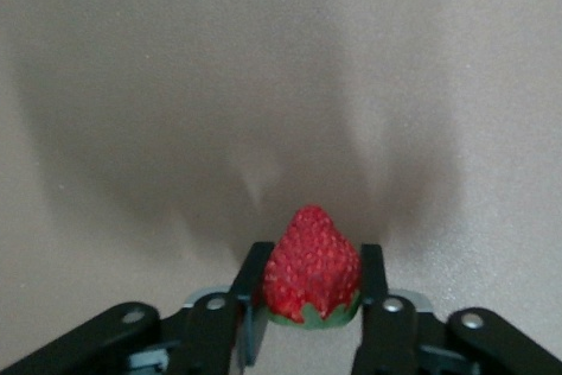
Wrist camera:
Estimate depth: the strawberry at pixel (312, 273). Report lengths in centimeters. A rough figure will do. 13 centimeters.
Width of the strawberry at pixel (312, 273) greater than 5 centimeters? Nope.
